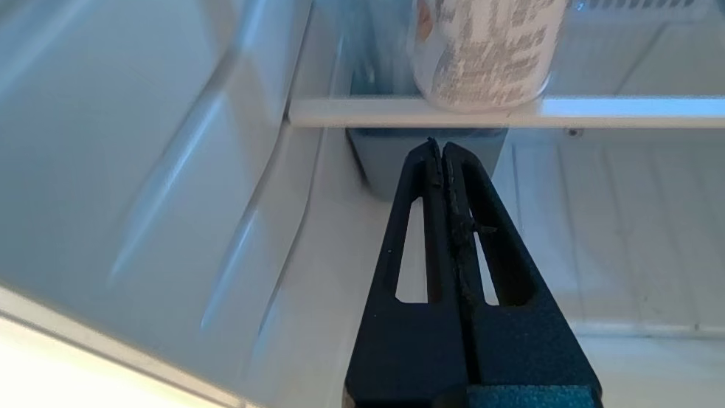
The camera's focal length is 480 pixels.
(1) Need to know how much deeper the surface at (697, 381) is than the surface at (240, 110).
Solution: 9.6 centimetres
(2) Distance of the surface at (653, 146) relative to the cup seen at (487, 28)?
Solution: 24.1 centimetres
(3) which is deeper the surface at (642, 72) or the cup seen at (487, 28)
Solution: The surface at (642, 72)
